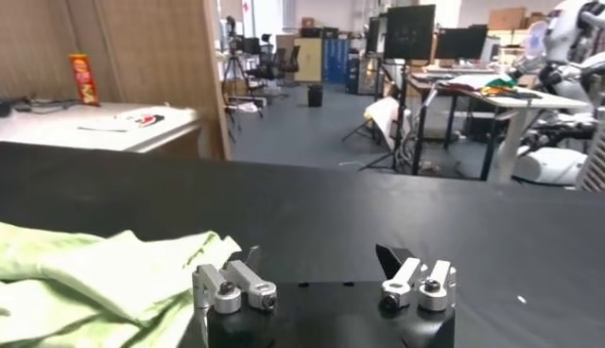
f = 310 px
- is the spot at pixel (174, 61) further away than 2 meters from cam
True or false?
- false
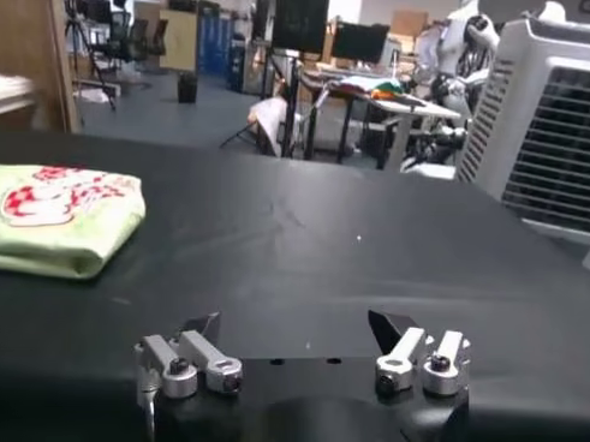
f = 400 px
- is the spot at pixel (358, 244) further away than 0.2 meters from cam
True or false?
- true
